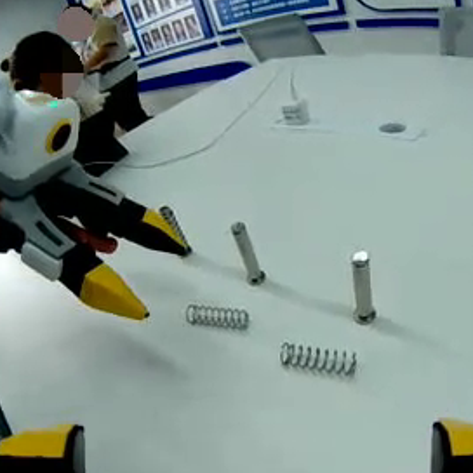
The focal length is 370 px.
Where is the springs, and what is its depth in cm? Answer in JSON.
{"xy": [320, 357], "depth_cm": 24.2}
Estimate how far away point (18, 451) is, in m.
0.080
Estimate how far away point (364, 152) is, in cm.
46.0
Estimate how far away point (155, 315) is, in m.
0.322
